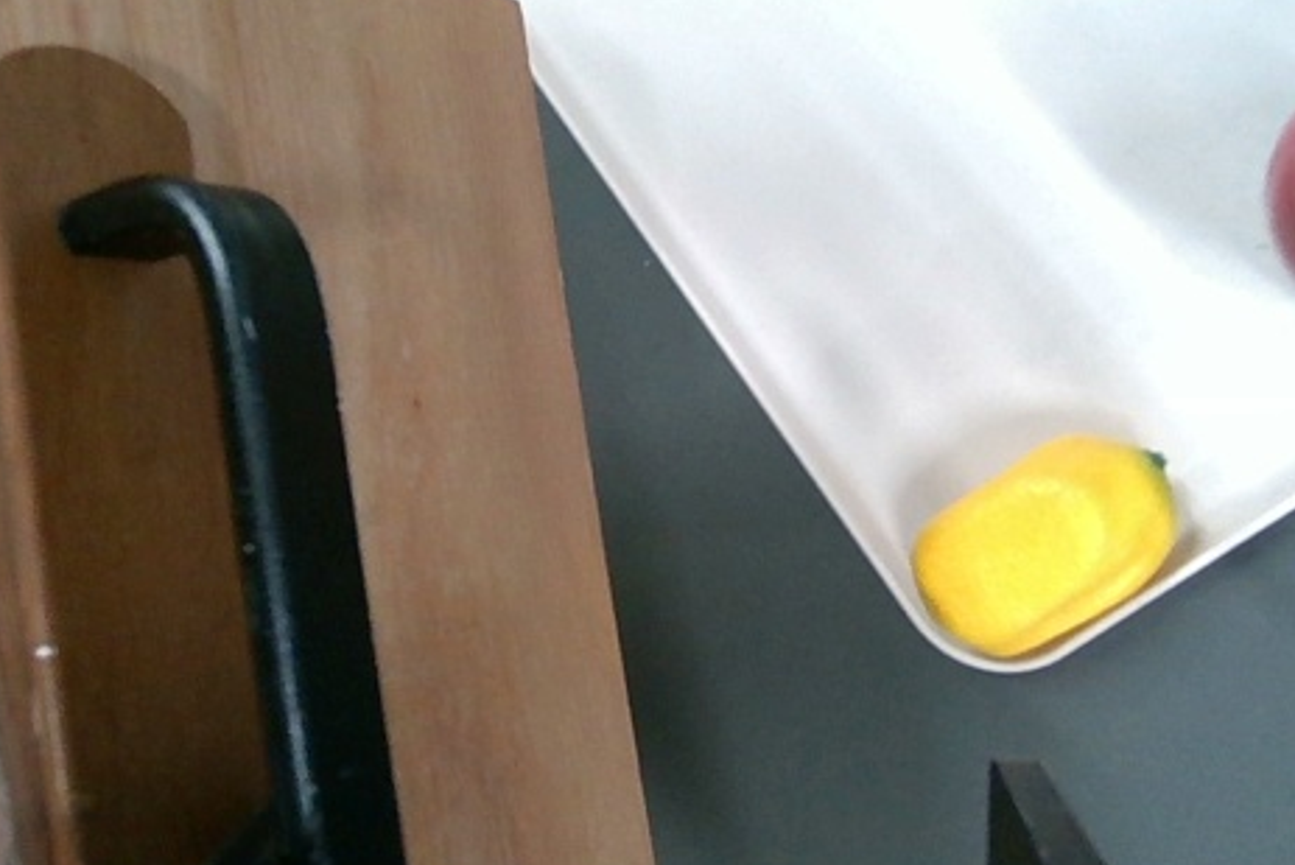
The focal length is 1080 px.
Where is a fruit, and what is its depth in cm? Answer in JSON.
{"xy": [1067, 533], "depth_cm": 30.3}
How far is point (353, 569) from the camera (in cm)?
12.7
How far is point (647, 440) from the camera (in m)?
0.420
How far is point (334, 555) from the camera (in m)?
0.125
